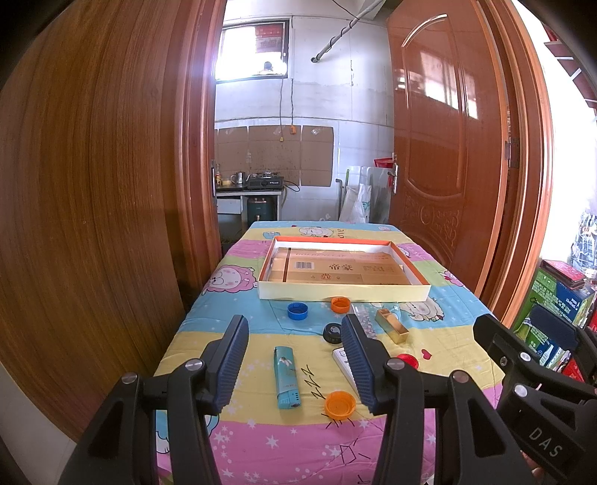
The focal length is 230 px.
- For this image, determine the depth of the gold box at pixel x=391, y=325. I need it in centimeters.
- About 28.9 centimeters
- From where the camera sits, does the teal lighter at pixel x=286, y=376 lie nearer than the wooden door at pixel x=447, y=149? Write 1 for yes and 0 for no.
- 1
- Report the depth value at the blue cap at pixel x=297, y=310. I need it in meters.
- About 0.341 meters
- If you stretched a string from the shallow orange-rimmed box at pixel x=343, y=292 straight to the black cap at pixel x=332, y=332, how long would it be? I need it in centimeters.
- About 9.1 centimeters
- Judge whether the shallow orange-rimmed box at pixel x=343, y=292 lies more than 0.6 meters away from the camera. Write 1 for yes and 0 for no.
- 0
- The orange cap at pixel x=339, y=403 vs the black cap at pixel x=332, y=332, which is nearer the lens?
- The orange cap
